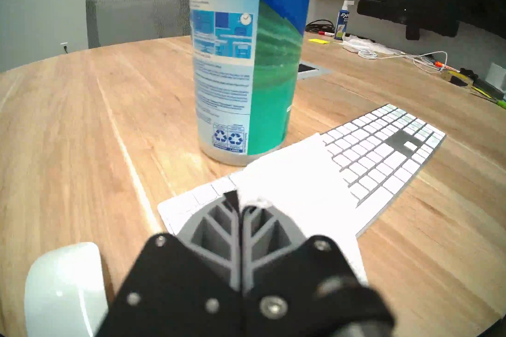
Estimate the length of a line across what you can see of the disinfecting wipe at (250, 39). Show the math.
True span ≈ 9.6 cm
Endpoints: (192, 35), (302, 43)
Span in the image = √((302 - 192)² + (43 - 35)²) = 110 px
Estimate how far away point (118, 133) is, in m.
0.284
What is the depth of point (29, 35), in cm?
170.1
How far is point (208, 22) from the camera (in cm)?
17.0
